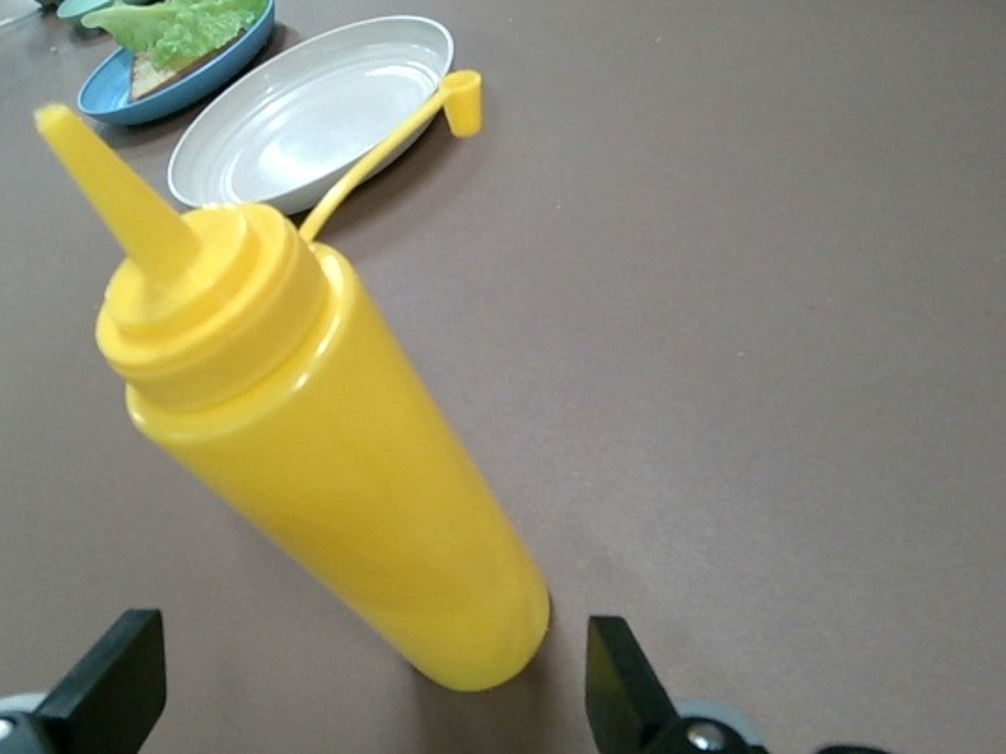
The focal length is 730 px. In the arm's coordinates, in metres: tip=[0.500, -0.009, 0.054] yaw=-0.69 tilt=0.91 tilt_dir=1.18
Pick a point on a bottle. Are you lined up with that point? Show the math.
Bottle: at (262, 364)
Spot straight below the gripper: (382, 631)
Gap right in the picture ~ 0.017 m (measured in the arm's xy plane; from this camera angle, the point appears left of the landing spot)
Gap up in the picture ~ 0.008 m
Picture right, in the arm's axes = (cos(yaw), sin(yaw)) = (cos(-0.69), sin(-0.69)) = (0.771, -0.637)
Picture up, in the arm's axes = (-sin(yaw), cos(yaw)) = (0.637, 0.771)
Move = gap right * picture right + gap up * picture up = 0.017 * (0.771, -0.637) + 0.008 * (0.637, 0.771) = (0.018, -0.005) m
New position = tip + move = (0.500, -0.009) + (0.018, -0.005) = (0.518, -0.014) m
Length of the move = sqrt(0.018**2 + (-0.005)**2) = 0.019 m
Lined up (within 0.02 m)? 0.019 < 0.02, so yes
